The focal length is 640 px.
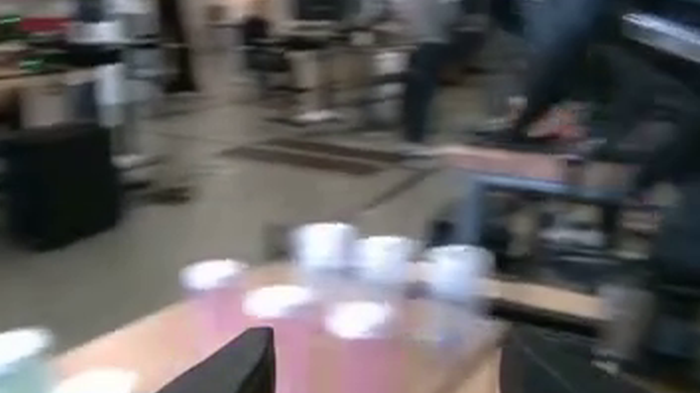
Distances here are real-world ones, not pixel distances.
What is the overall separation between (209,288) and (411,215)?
3303 millimetres

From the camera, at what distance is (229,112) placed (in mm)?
5765

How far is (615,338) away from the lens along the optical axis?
0.658 meters

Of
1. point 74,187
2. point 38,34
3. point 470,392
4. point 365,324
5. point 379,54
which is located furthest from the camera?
point 379,54

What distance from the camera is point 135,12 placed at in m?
4.417

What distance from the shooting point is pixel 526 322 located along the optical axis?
2.331ft

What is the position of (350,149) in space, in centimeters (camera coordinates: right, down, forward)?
(-0.2, -35.3, 505.0)

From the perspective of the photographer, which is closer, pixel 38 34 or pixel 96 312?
pixel 96 312

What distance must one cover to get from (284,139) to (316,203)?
4.776ft

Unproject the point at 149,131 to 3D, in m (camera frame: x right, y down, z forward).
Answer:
(-1.567, -0.496, 5.053)

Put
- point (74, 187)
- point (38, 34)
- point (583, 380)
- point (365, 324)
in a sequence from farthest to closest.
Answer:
point (38, 34) > point (74, 187) > point (365, 324) > point (583, 380)

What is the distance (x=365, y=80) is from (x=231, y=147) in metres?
1.211

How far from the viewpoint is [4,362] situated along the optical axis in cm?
25.6

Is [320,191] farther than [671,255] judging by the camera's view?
Yes

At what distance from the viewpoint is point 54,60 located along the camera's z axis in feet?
12.599

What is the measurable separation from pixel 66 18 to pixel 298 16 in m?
1.735

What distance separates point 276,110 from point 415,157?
1.547 m

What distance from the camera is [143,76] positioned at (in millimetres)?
4561

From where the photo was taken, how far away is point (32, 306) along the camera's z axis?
2.541 metres

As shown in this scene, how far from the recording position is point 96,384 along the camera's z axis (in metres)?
0.234

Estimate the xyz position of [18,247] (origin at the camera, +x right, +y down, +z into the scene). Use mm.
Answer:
(-1646, 253, 3145)

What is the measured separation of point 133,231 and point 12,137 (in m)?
0.742

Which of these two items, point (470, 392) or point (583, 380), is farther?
point (470, 392)
